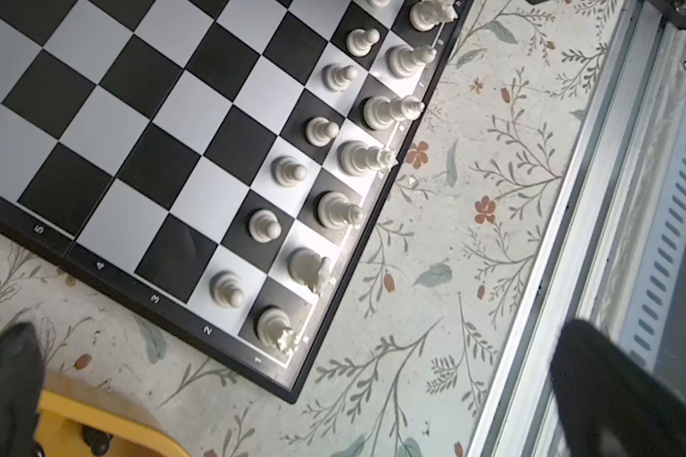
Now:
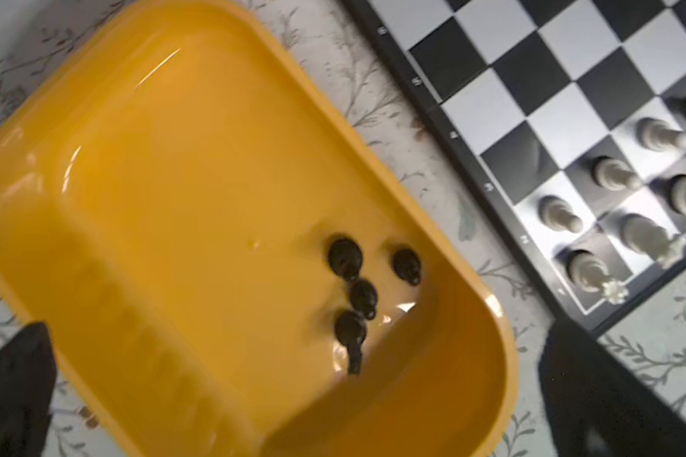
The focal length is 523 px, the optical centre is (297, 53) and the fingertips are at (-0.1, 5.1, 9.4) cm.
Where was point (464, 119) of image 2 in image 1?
[106, 243]
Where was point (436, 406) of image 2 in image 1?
out of view
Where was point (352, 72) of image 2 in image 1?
out of view
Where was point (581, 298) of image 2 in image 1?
[277, 355]
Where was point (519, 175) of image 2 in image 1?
[182, 269]
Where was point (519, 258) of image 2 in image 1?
[211, 351]
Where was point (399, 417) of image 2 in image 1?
out of view
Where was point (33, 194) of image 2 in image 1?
out of view
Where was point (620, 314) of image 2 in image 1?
[315, 346]
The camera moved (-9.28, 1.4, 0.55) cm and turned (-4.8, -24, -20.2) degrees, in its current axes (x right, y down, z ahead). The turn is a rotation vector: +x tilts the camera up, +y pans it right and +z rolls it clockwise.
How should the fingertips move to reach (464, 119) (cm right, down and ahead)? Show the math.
Same point in image 1: (106, 243)
Lens distortion: small
Corrected for the turn = (106, 243) rotated by (4.8, 24, 20.2) degrees = (290, 149)
Parallax in x = 290 − 464 = -174 px
Pixels from centre = 290 − 297 = -7 px
Depth = (focal length × move right − pixels from centre × move ahead) / parallax = (523 × (-9.28) − (-7) × 0.55) / (-174) = (-4853.44 − (-3.85)) / (-174) = -4849.59 / (-174) = 27.9 cm
Right of the camera ≈ 9.0 cm
Down from the camera ≈ 3.3 cm
From the fingertips = (right, down, depth) − fingertips = (9.0, 3.3, 27.9) − (-0.1, 5.1, 9.4) = (9.1, -1.8, 18.5) cm
Between the fingers? no
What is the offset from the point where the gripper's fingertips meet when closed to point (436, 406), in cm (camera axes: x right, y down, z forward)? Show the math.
Same point in image 1: out of view, so can't triangulate
Depth ≈ 26.2 cm
Right of the camera ≈ 7.0 cm
Down from the camera ≈ 16.6 cm
From the fingertips = (right, down, depth) − fingertips = (7.0, 16.6, 26.2) − (-0.1, 5.1, 9.4) = (7.1, 11.5, 16.8) cm
Between the fingers? no
